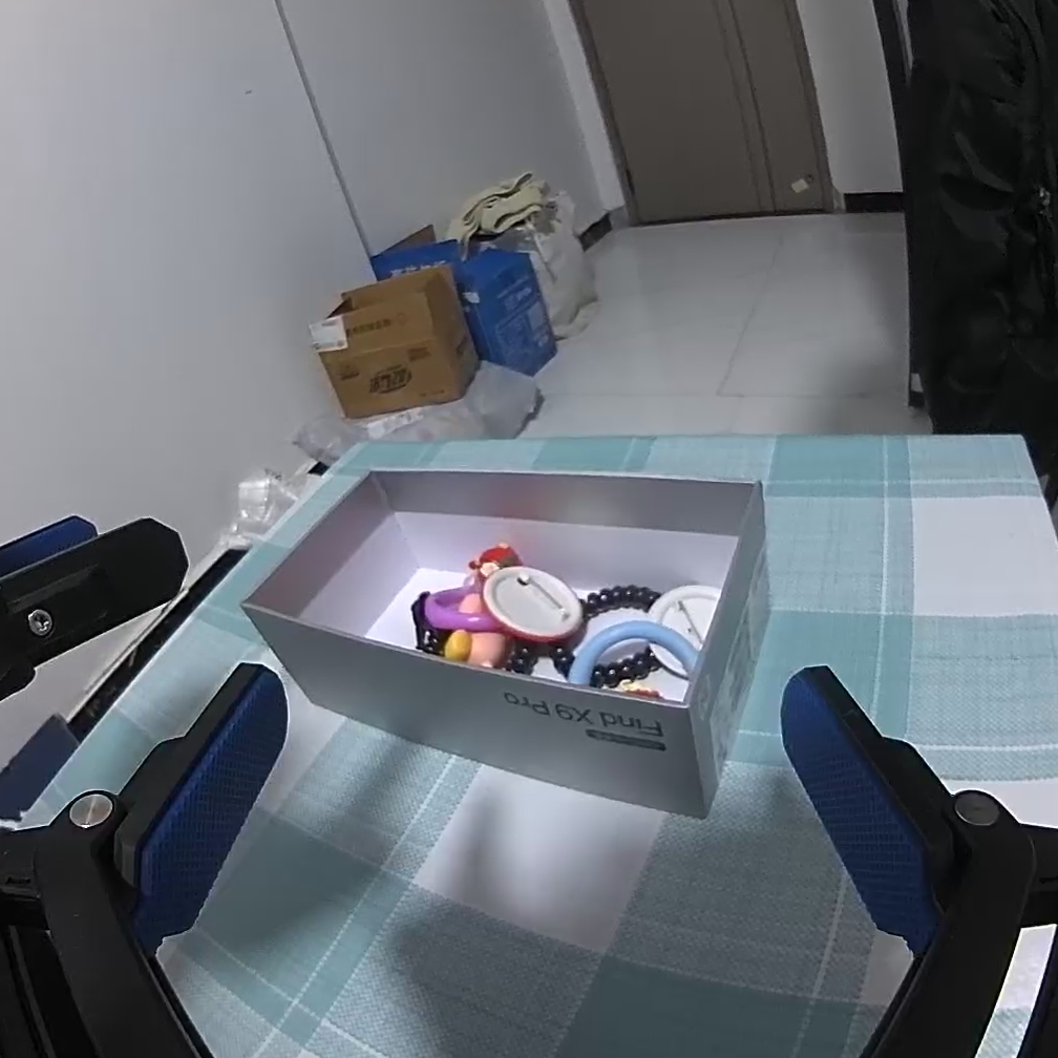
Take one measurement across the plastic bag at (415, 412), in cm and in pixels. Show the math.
Real size: about 50.1 cm
Endpoints: (301, 430), (539, 394)
Size in the image = sqrt((539 - 301)^2 + (430 - 394)^2) = 241 px
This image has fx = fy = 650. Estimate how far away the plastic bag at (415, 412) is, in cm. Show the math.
Depth = focal length * real size / size in the image = 650 * 50.1 / 241 = 135.1 cm
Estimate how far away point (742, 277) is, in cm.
175.1
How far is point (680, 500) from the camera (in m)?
0.232
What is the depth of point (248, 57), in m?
1.006
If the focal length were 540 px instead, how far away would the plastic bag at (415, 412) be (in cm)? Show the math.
Depth = focal length * real size / size in the image = 540 * 50.1 / 241 = 112.3 cm
